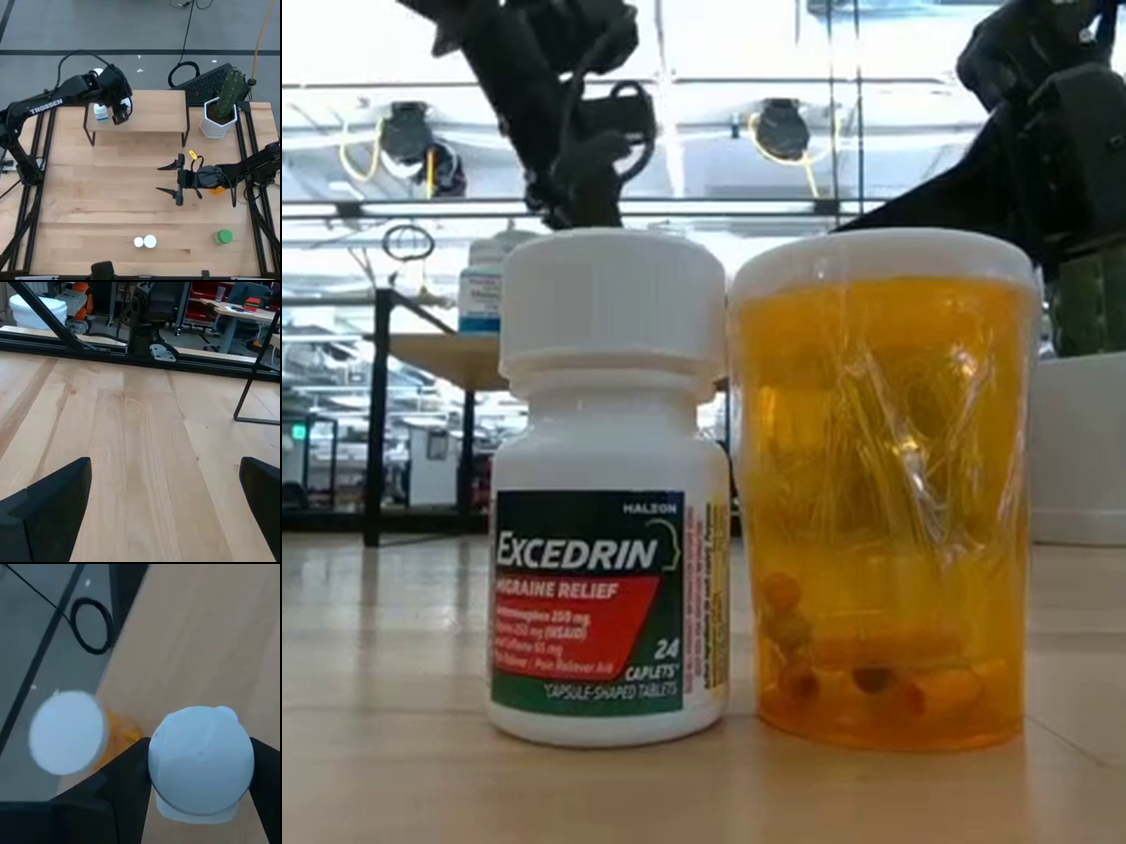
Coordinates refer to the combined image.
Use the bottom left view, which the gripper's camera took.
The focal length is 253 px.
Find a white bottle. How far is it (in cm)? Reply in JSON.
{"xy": [200, 762], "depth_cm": 8.8}
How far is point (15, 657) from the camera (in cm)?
156.8
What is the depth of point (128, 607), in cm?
73.7
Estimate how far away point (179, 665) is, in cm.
19.2
